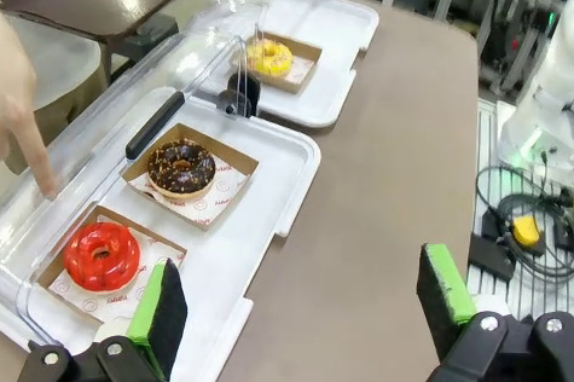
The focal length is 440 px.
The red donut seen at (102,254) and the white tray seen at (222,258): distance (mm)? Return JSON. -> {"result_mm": 145}
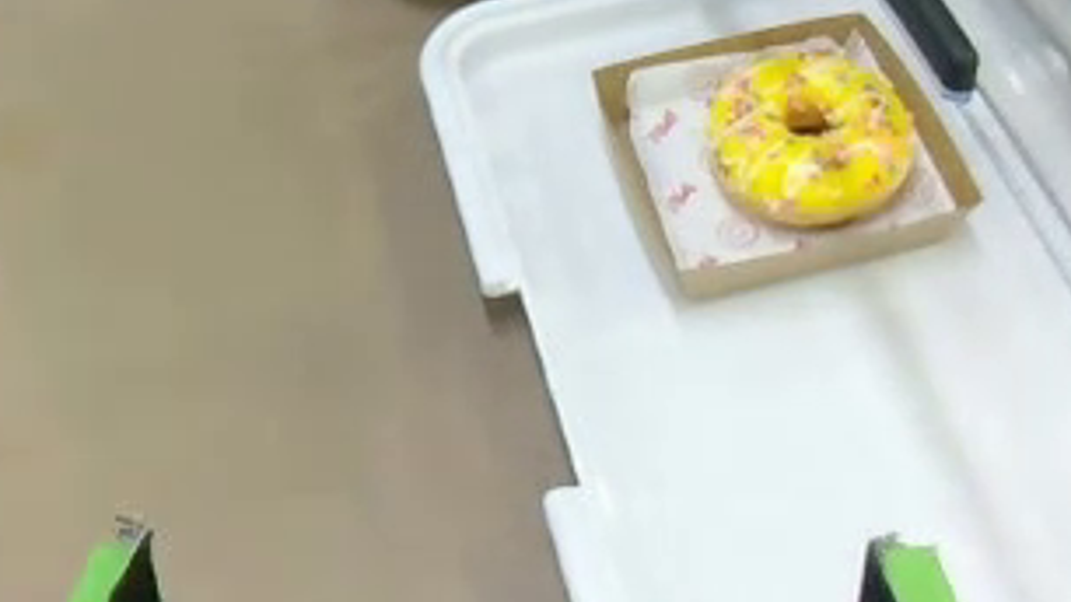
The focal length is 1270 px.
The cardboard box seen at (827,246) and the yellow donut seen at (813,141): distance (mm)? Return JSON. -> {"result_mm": 51}
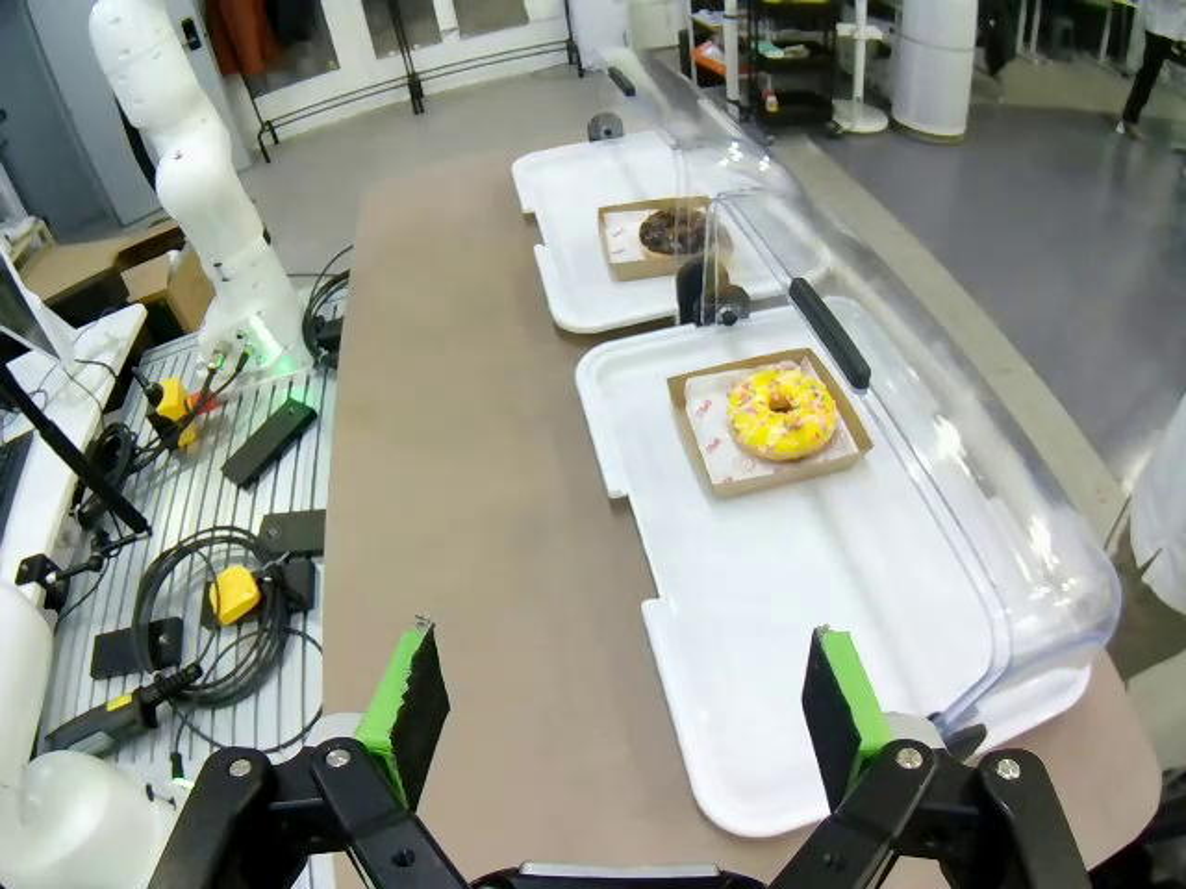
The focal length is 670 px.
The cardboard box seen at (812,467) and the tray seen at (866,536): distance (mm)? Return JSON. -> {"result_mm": 71}
